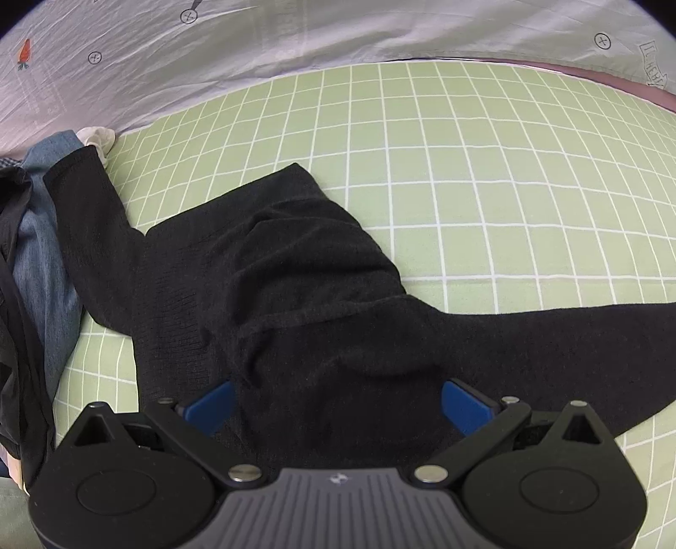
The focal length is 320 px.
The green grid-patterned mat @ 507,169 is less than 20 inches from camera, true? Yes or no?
yes
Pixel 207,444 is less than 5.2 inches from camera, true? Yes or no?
yes
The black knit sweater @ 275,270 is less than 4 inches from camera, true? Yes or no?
no
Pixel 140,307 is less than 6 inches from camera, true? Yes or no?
no
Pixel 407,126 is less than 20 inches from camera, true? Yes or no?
yes
